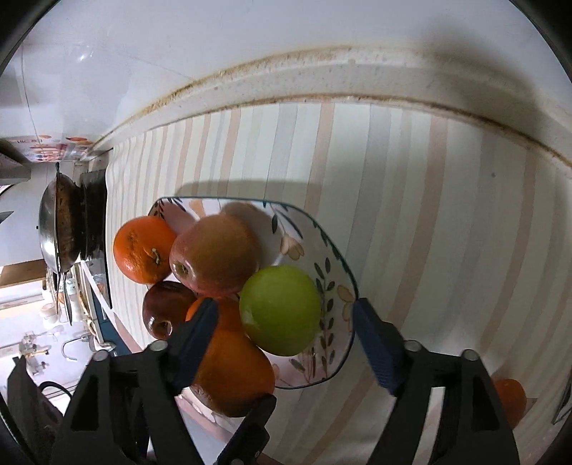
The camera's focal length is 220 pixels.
Q: If the white back ledge at (x=322, y=82) tows the large orange at (x=232, y=372) behind it, which way is the pair heading in the image, right or left?
A: Right
Q: Suppose the large orange at (x=232, y=372) is dragged straight away from the white back ledge at (x=322, y=82). Which way does it move in the camera's view, right or left?
A: Left
